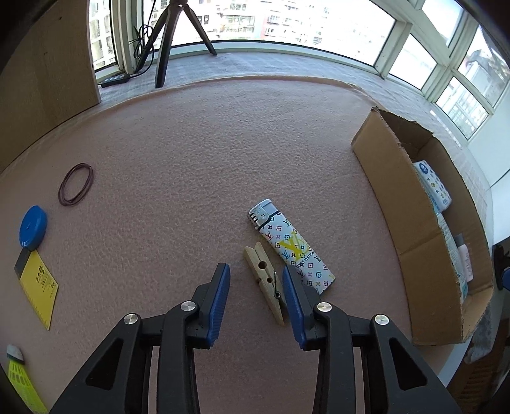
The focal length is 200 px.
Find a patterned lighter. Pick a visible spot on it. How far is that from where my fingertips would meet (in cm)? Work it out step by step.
Where the fingertips would meet: pixel (255, 268), depth ~ 13.1 cm
Patterned lighter: pixel (268, 219), depth ~ 14.5 cm
Ahead = object depth - fingertip depth = 14.5 - 13.1 = 1.4 cm
Right of the fingertips ~ 0.9 cm
Down from the fingertips ~ -3.3 cm
Total distance = sqrt(ahead**2 + right**2 + down**2) = sqrt(1.4**2 + 0.9**2 + (-3.3)**2) = 3.7 cm
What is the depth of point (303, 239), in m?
0.144
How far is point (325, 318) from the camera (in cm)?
7.0
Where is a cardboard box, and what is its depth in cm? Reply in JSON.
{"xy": [386, 146], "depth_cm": 15.6}
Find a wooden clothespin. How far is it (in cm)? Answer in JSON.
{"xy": [264, 273], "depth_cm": 13.0}
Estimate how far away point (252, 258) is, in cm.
13.3
